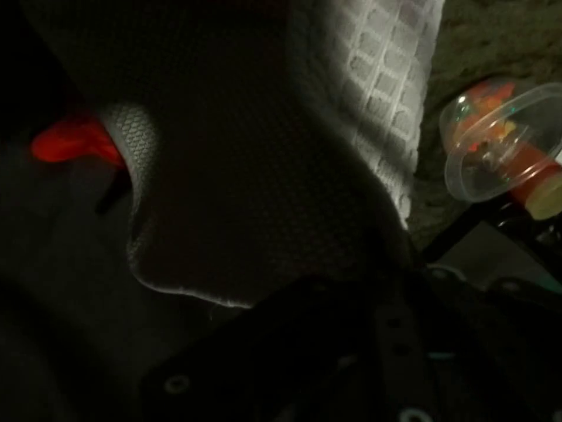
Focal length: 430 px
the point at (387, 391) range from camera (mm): 73
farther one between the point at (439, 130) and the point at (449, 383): point at (439, 130)
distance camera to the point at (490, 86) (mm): 521
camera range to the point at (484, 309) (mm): 101
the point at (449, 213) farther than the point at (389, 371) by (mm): 655
